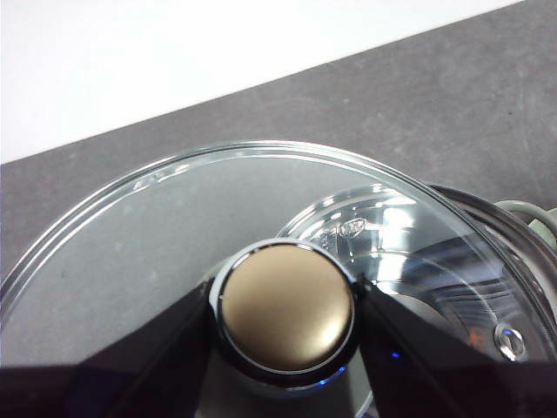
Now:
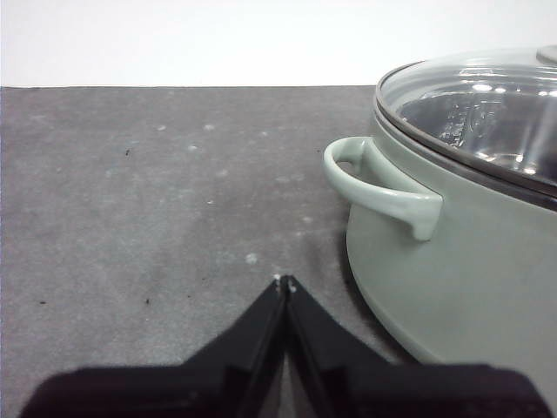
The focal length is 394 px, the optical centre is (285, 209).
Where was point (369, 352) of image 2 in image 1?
on the gripper
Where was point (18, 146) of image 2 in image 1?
out of view
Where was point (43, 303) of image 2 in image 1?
out of view
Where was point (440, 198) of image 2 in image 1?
out of view
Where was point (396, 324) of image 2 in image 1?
out of view
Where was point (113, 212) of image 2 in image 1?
hidden
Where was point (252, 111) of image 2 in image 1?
hidden
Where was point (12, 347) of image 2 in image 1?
out of view
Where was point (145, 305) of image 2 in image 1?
out of view
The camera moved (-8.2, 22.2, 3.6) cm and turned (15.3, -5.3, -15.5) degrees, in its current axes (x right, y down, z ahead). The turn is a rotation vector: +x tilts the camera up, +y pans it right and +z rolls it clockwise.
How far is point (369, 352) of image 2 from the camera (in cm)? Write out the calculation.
Same point in image 1: it moves with the camera, so can't triangulate
Estimated depth ≈ 8.4 cm
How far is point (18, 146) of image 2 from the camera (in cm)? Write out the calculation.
Same point in image 1: out of view, so can't triangulate
Estimated depth ≈ 49.3 cm
